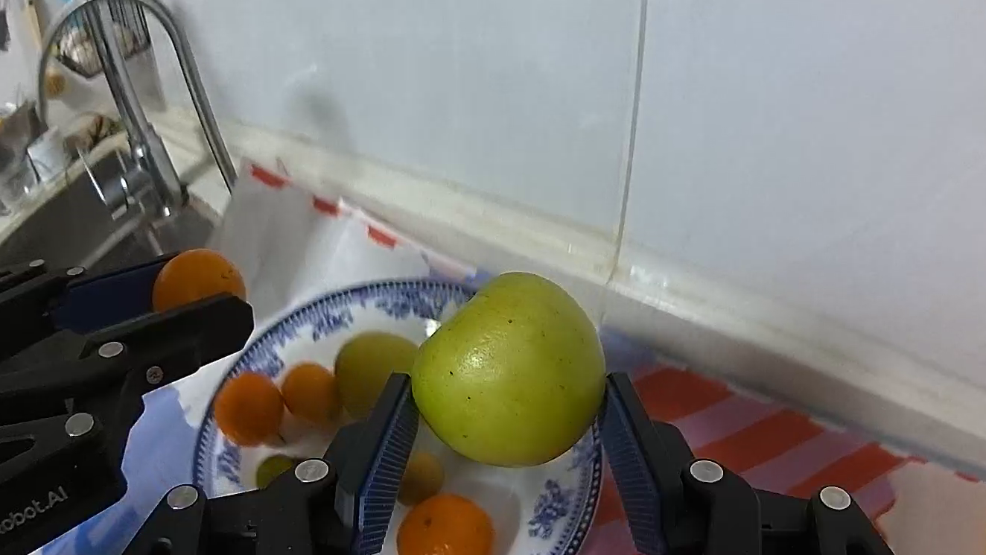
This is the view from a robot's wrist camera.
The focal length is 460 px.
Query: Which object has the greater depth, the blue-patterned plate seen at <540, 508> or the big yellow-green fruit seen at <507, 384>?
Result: Of the blue-patterned plate seen at <540, 508> and the big yellow-green fruit seen at <507, 384>, the more remote from the camera is the blue-patterned plate.
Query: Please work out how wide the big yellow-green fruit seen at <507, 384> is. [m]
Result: The true width of the big yellow-green fruit seen at <507, 384> is 0.046 m.
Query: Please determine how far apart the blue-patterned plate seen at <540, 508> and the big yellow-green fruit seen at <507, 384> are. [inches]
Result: A string stretched from the blue-patterned plate seen at <540, 508> to the big yellow-green fruit seen at <507, 384> would measure 4.9 in.
